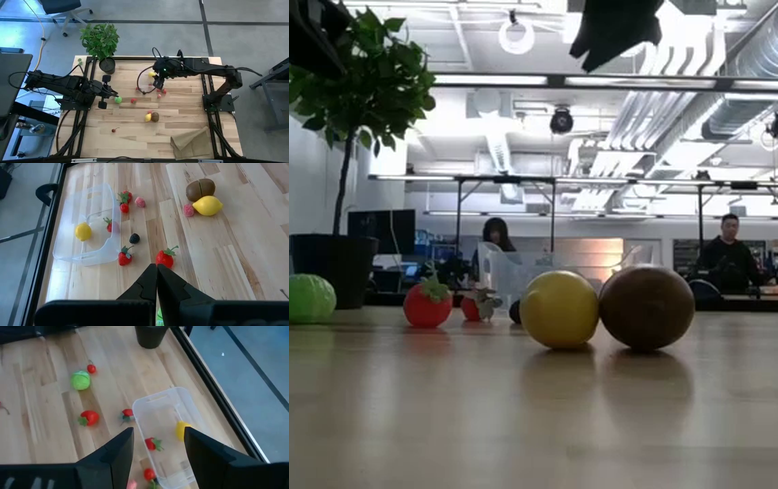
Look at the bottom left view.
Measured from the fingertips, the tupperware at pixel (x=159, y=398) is 32.2cm away.
